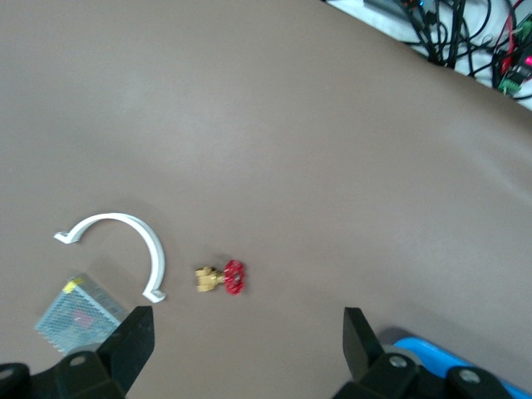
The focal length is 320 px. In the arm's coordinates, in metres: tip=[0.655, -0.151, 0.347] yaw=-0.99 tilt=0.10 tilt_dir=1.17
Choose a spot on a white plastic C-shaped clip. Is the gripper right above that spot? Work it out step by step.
White plastic C-shaped clip: pixel (155, 253)
Where the gripper would land: (275, 240)
Error right in the image ~ -0.186 m
Error up in the image ~ -0.015 m
Image right, in the arm's axes = (cos(yaw), sin(yaw)) = (cos(-0.99), sin(-0.99)) = (0.549, -0.836)
Image up, in the arm's axes = (-sin(yaw), cos(yaw)) = (0.836, 0.549)
Move = error right * image right + error up * image up = -0.186 * (0.549, -0.836) + (-0.015) * (0.836, 0.549) = (-0.115, 0.147) m
New position = tip + move = (0.655, -0.151) + (-0.115, 0.147) = (0.540, -0.004) m
Length of the move = sqrt((-0.115)**2 + 0.147**2) = 0.187 m
Lined up (within 0.02 m)? 0.187 >= 0.02, so no
